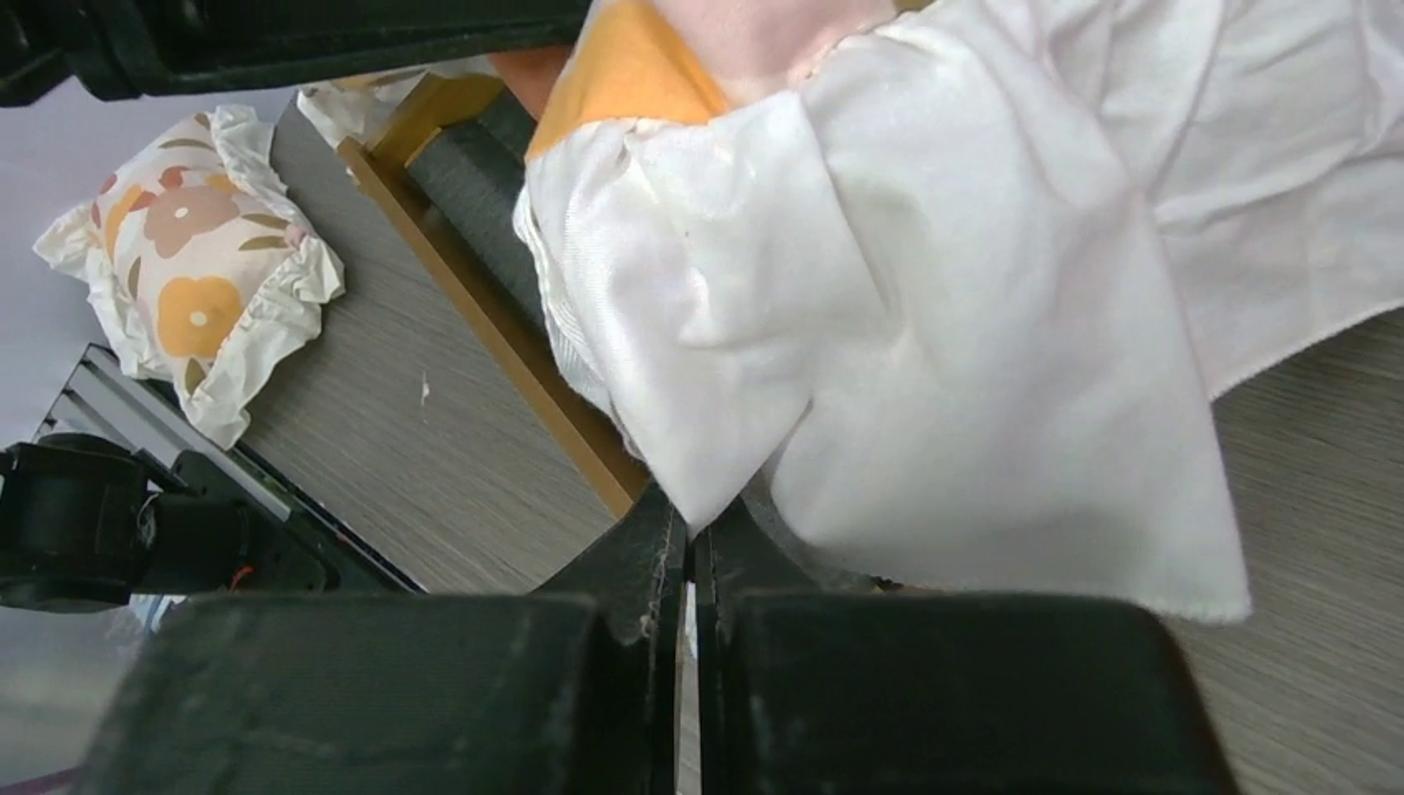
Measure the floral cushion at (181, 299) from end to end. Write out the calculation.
Real size ≈ 17.7 cm
Opposite edges: (116, 351), (298, 210)
Size in pixels = √((298 − 116)² + (351 − 210)²) = 230 px
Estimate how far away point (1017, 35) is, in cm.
11.1
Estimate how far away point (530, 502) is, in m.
0.403
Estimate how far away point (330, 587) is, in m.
0.440
